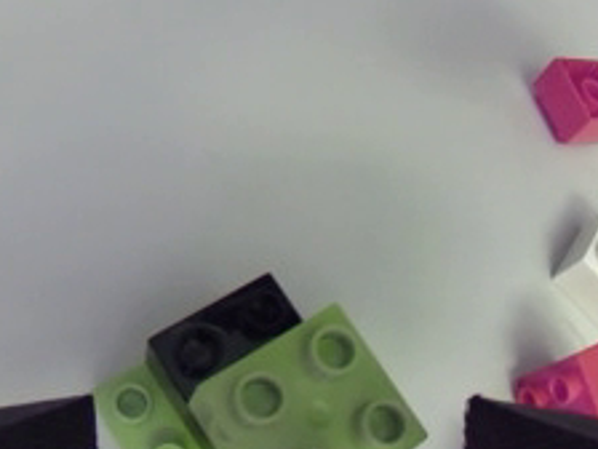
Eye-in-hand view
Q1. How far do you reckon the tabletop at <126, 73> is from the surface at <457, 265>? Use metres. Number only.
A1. 0.127

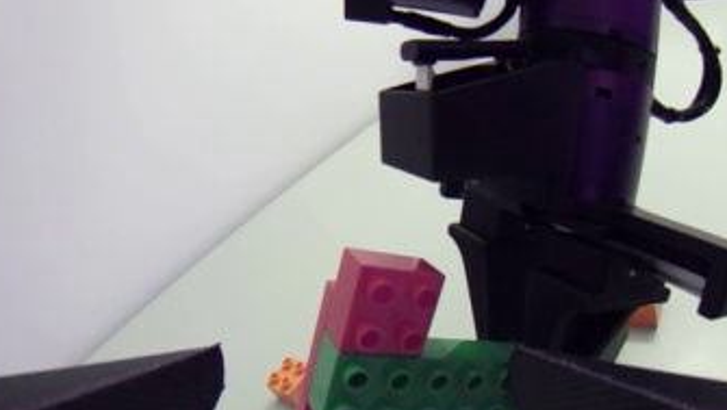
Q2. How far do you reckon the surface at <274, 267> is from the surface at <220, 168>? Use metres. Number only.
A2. 0.249

